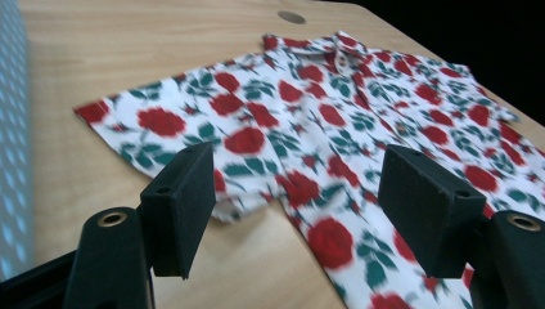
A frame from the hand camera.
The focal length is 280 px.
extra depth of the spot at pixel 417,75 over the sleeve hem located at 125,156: 23.3 cm
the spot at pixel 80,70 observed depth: 25.0 cm
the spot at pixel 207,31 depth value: 36.2 cm
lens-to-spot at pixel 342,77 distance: 34.4 cm
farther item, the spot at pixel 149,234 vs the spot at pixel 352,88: the spot at pixel 352,88
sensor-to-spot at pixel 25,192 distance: 15.4 cm
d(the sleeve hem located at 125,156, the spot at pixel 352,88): 26.1 cm
